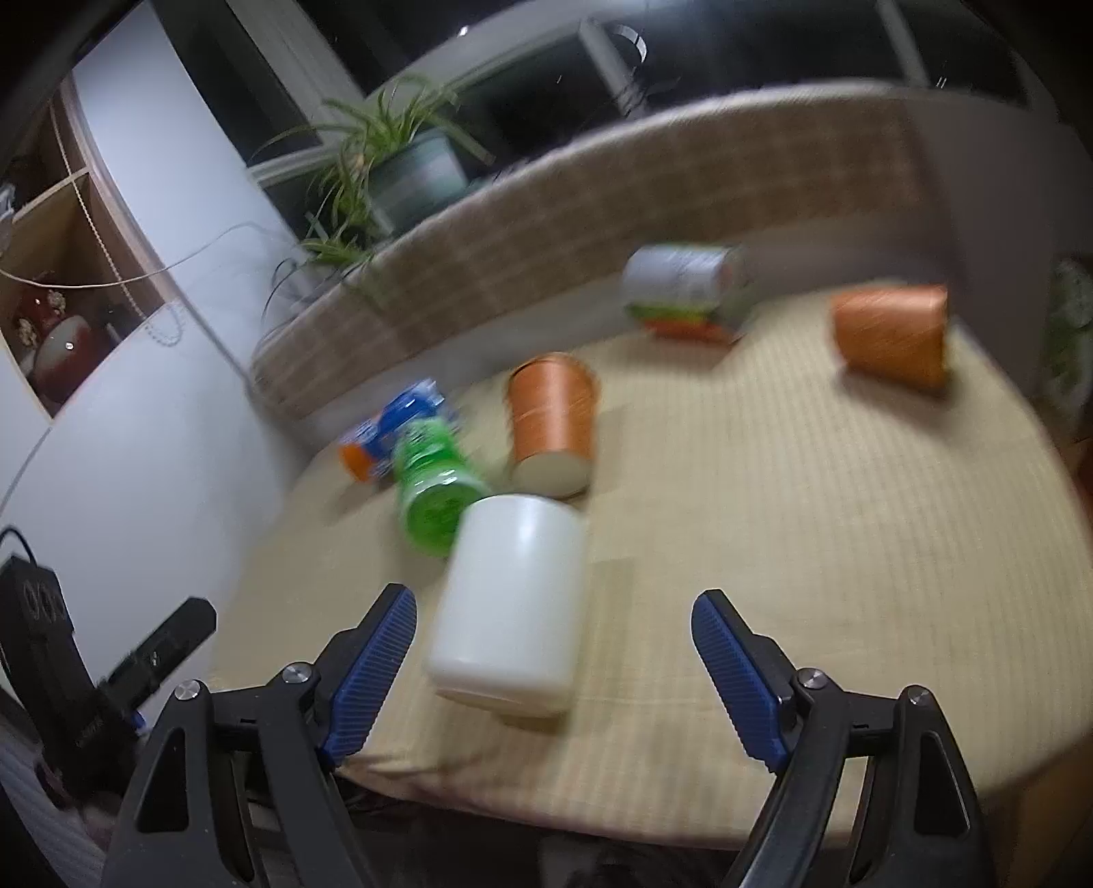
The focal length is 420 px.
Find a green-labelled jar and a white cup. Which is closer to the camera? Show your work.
Green-labelled jar: pixel (438, 485), depth: about 26.7 cm
White cup: pixel (510, 618), depth: about 17.4 cm
Depths: 17.4 < 26.7
Answer: white cup
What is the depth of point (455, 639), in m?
0.171
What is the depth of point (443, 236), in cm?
37.8
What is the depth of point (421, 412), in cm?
39.2
